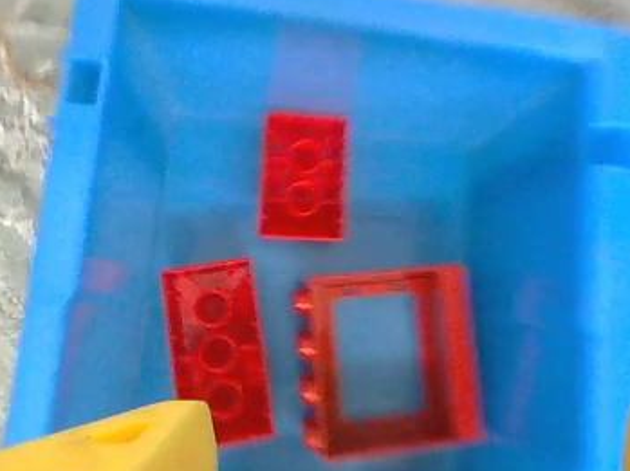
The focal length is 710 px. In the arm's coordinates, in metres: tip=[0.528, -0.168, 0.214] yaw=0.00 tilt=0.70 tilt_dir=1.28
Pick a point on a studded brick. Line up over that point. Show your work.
Studded brick: at (300, 174)
Going straight down, the gripper lands at: (310, 370)
Error right in the picture ≈ -0.006 m
Error up in the picture ≈ 0.072 m
Picture right, in the arm's axes = (cos(yaw), sin(yaw)) = (cos(0.00), sin(0.00)) = (1.000, 0.000)
Picture up, in the arm's axes = (-sin(yaw), cos(yaw)) = (0.000, 1.000)
Move = error right · picture right + error up · picture up = -0.006 · (1.000, 0.000) + 0.072 · (0.000, 1.000) = (-0.006, 0.072) m
New position = tip + move = (0.528, -0.168) + (-0.006, 0.072) = (0.522, -0.096) m
Distance to move = √((-0.006)² + 0.072²) = 0.072 m
Lined up before the move (within 0.02 m)? 0.072 ≥ 0.02, so no
